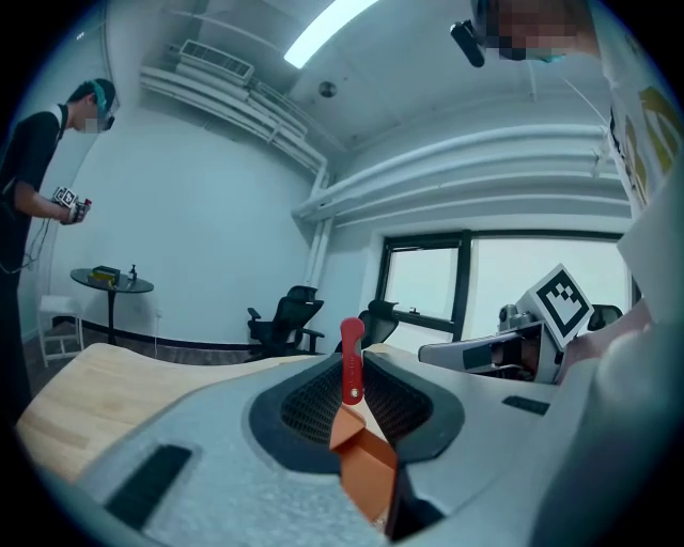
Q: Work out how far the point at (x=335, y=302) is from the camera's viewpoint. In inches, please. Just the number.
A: 75.9
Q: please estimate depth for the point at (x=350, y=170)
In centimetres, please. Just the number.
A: 220.3
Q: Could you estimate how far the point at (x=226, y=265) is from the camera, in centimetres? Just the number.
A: 160.7
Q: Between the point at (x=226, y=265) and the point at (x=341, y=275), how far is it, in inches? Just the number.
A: 53.9
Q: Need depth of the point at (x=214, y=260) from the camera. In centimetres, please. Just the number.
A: 150.7
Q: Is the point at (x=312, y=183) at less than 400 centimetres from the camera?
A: yep
